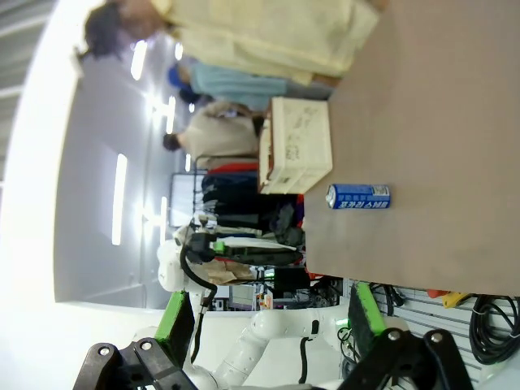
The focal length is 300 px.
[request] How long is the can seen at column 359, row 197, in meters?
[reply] The actual length of the can seen at column 359, row 197 is close to 0.137 m.
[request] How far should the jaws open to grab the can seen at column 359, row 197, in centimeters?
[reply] The can seen at column 359, row 197 measures 5.1 cm across.
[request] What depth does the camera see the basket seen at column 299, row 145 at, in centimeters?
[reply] The basket seen at column 299, row 145 lies at roughly 91.4 cm from the camera.
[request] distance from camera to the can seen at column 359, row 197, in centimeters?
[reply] The distance between the lens and the can seen at column 359, row 197 is 57.6 cm.
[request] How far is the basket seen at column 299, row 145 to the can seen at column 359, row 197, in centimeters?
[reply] The estimated distance from the can seen at column 359, row 197 to the basket seen at column 299, row 145 is 38.5 cm.
